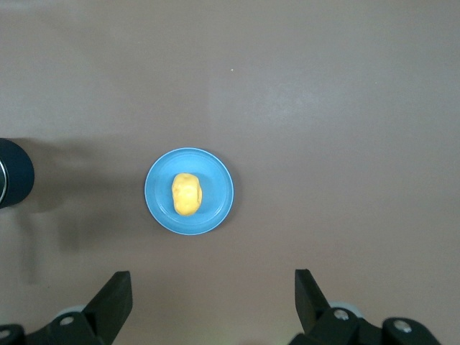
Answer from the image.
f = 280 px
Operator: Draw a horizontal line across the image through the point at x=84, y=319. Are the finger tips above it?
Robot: Yes
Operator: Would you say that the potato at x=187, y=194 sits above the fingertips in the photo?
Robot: Yes
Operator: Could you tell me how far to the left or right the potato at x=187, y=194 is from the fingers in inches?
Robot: Left by 3.1 inches
